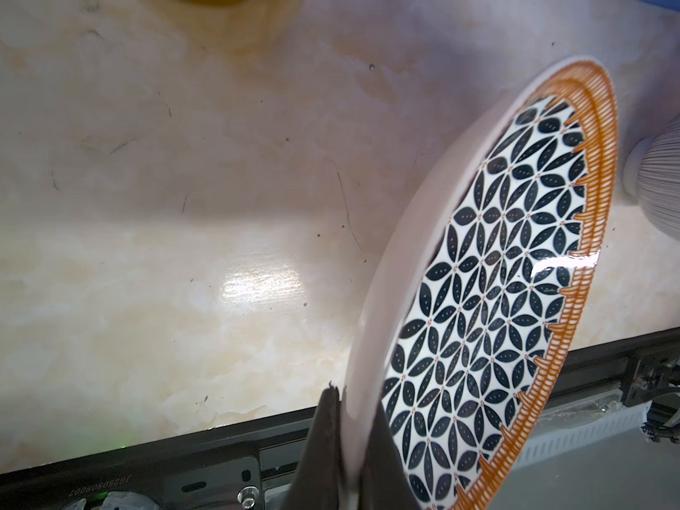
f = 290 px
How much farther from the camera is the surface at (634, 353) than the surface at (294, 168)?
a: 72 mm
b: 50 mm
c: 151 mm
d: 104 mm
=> c
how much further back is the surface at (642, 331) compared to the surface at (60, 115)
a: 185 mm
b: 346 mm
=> a
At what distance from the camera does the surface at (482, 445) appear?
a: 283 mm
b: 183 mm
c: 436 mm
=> b
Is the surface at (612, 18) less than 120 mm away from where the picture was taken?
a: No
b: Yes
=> a
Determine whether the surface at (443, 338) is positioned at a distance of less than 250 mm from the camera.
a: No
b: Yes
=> b
